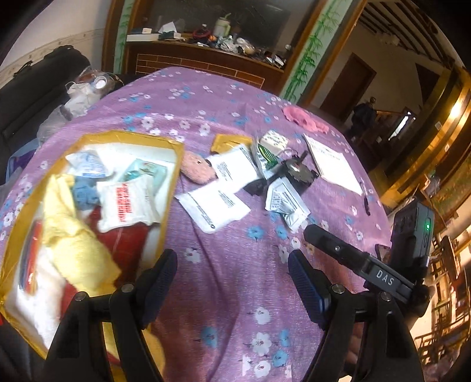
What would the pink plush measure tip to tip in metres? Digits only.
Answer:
0.056
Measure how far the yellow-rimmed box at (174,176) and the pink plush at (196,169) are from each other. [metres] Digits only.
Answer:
0.044
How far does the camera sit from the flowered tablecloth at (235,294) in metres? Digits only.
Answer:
0.187
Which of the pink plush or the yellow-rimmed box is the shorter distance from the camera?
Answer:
yellow-rimmed box
